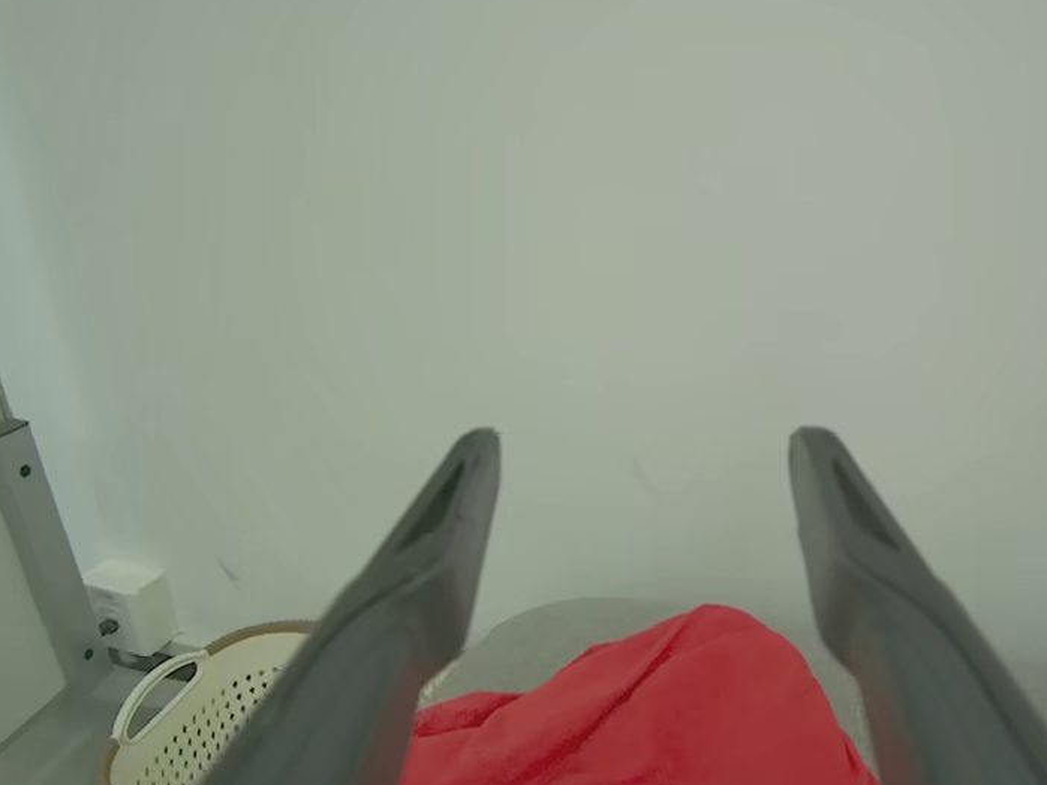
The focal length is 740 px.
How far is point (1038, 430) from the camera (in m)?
0.473
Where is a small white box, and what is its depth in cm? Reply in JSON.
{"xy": [125, 583], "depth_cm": 72.2}
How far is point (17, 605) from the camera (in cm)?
66.6
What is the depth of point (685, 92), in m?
0.476
